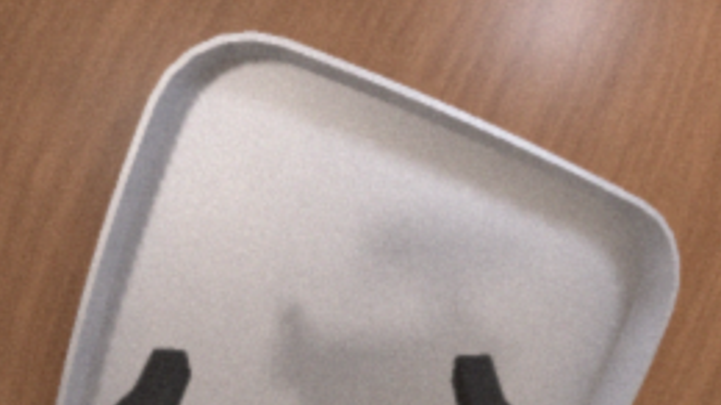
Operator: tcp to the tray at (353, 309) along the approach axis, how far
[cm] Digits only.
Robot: 11.1
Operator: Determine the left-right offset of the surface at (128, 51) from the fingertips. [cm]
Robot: left 10.5
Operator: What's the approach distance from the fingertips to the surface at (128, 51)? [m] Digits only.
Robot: 0.144
